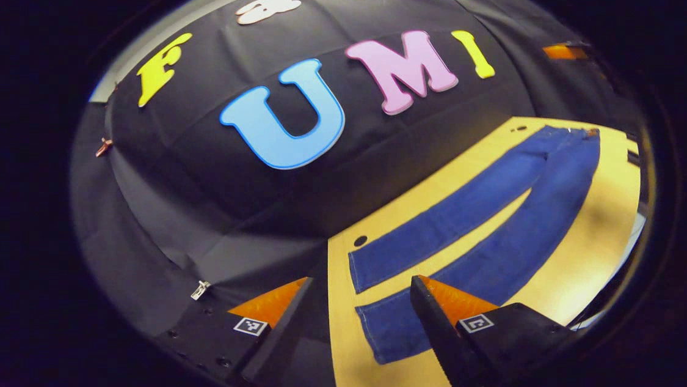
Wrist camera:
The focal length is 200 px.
How far does the camera sit from the surface at [378, 312] in m? Digits only.
0.34
Is the surface at [267, 224] less than 1m from the camera?
yep
Who is nearer to the camera, the surface at [394, 68] or the surface at [508, 266]?
surface at [508, 266]
Give me the depth of the surface at [253, 59]. (Unit: m) Digits only.
0.48
How far is the surface at [413, 121] from where the picture was taken in m? Digits only.
0.63
